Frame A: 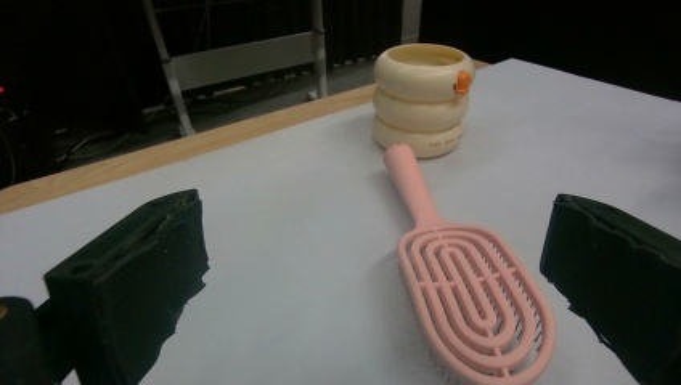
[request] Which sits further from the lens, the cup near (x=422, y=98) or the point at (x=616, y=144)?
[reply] The point at (x=616, y=144)
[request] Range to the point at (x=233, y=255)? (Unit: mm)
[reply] 277 millimetres
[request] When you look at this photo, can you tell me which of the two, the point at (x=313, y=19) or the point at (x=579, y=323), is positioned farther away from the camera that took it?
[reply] The point at (x=313, y=19)
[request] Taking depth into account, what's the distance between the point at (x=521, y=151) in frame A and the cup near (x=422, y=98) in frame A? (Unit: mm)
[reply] 141 millimetres
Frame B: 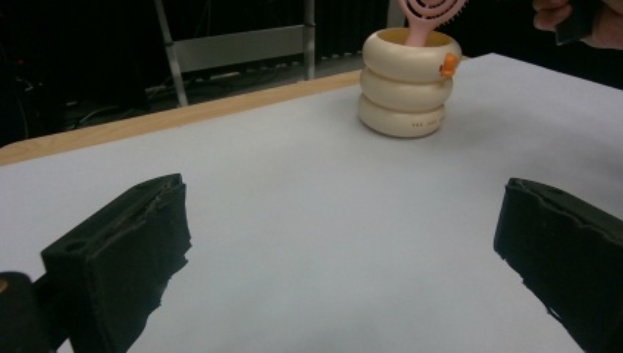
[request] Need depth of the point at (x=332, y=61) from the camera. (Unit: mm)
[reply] 2522 millimetres
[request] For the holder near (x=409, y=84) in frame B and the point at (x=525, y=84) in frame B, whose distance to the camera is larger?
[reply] The point at (x=525, y=84) in frame B
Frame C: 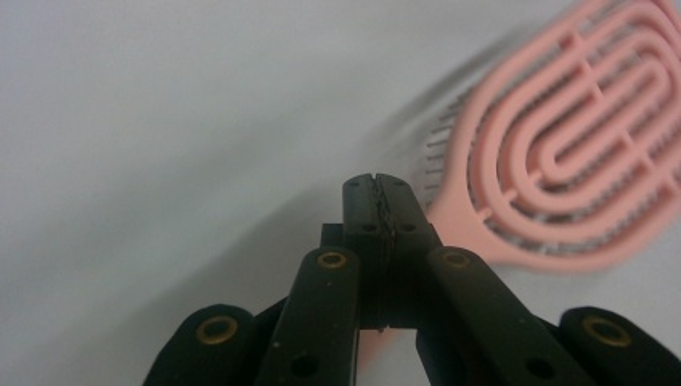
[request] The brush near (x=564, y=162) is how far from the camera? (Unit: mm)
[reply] 116 millimetres
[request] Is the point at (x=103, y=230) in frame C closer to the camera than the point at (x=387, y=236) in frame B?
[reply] Yes
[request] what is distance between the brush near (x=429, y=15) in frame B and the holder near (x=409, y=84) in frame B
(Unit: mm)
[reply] 67 millimetres
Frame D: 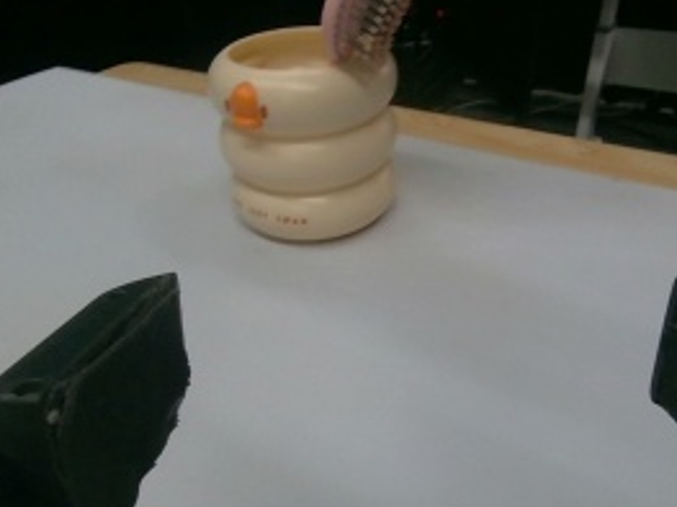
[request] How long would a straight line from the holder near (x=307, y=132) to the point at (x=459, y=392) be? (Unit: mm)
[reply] 146 millimetres
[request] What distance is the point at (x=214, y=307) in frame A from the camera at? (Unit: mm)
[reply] 239 millimetres
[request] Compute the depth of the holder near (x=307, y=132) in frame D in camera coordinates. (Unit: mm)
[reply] 284 millimetres
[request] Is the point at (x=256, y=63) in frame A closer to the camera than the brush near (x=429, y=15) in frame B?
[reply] No
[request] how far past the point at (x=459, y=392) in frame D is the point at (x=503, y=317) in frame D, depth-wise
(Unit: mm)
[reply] 35 millimetres
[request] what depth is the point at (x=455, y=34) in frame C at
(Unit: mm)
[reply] 162 millimetres
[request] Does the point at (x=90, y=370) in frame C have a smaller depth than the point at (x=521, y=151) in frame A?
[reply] Yes
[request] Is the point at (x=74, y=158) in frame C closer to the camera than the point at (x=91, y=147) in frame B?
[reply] Yes
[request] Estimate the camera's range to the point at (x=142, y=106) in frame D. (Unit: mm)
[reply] 528 millimetres
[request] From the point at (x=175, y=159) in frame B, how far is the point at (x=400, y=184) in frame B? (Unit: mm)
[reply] 226 millimetres
